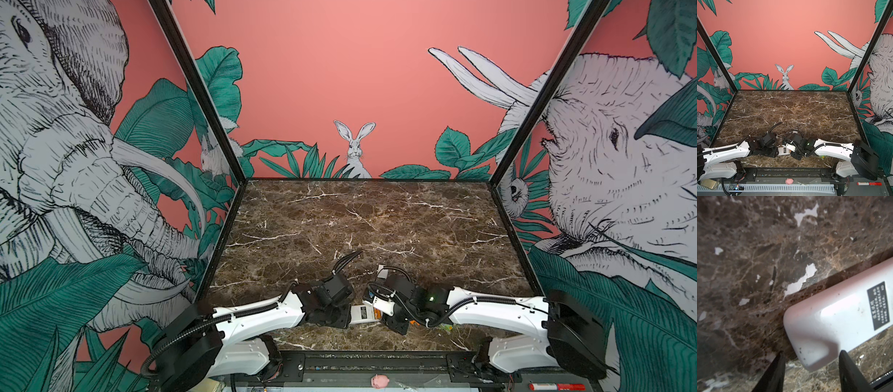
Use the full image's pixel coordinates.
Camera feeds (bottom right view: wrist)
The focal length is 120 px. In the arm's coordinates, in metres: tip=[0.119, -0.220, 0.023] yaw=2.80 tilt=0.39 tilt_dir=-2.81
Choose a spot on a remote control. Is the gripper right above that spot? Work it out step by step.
Remote control: pixel (838, 317)
Spot straight below the gripper: (809, 358)
Offset right in the image ≈ 0.021 m
Offset up in the image ≈ 0.030 m
Image right, in the arm's axes = (cos(yaw), sin(yaw)) = (cos(2.80), sin(2.80)) = (-0.942, 0.335)
Image up, in the arm's axes = (-sin(yaw), cos(yaw)) = (-0.335, -0.942)
Move = offset right × image right + offset up × image up = 0.021 × (-0.942, 0.335) + 0.030 × (-0.335, -0.942) = (-0.030, -0.021) m
Target = tip + move = (0.119, -0.220) + (-0.030, -0.021) = (0.089, -0.241) m
Distance to move = √((-0.030)² + (-0.021)²) = 0.037 m
Lined up (within 0.02 m)? 0.037 ≥ 0.02, so no
